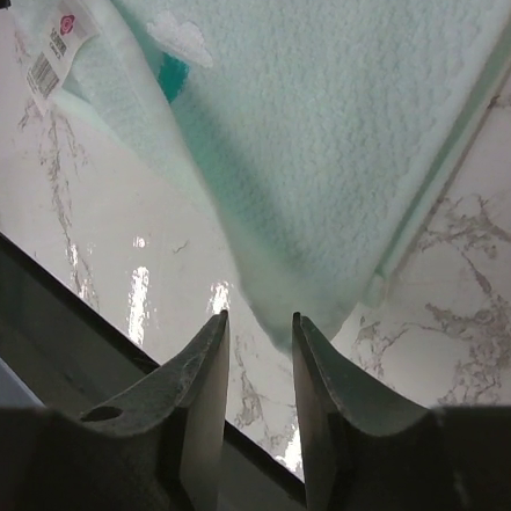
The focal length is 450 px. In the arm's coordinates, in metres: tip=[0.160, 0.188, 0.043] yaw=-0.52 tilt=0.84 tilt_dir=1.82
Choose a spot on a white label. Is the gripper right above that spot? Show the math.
White label: at (71, 26)
Spot straight below the gripper: (308, 297)
Error right in the picture ≈ -0.119 m
Error up in the picture ≈ 0.106 m
Picture right, in the arm's axes = (cos(yaw), sin(yaw)) = (cos(-0.52), sin(-0.52)) = (0.868, -0.497)
Picture up, in the arm's axes = (-sin(yaw), cos(yaw)) = (0.497, 0.868)
Move = error right · picture right + error up · picture up = -0.119 · (0.868, -0.497) + 0.106 · (0.497, 0.868) = (-0.051, 0.151) m
Target = tip + move = (0.160, 0.188) + (-0.051, 0.151) = (0.109, 0.339) m
Distance to move = √((-0.051)² + 0.151²) = 0.159 m
Lined up (within 0.02 m)? 0.159 ≥ 0.02, so no
